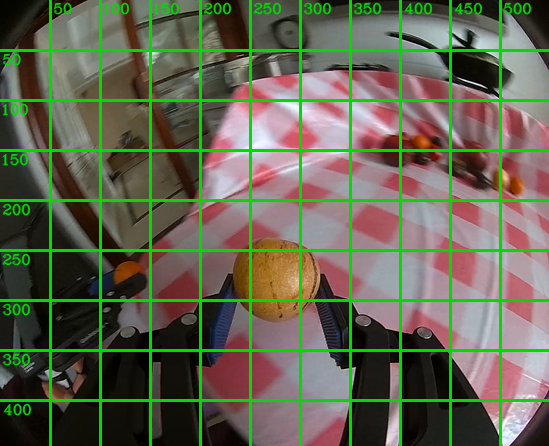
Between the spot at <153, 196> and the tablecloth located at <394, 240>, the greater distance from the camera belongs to the spot at <153, 196>.
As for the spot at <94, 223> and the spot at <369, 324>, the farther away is the spot at <94, 223>.
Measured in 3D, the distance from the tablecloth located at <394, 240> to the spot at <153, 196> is 2514 millimeters.
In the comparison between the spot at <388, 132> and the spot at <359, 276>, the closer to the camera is the spot at <359, 276>.
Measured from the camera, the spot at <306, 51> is 914 millimeters away.
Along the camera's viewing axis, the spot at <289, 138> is 356 millimeters out.
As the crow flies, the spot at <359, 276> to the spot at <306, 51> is 1310 millimeters.
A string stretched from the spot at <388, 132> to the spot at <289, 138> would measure 234 millimeters.
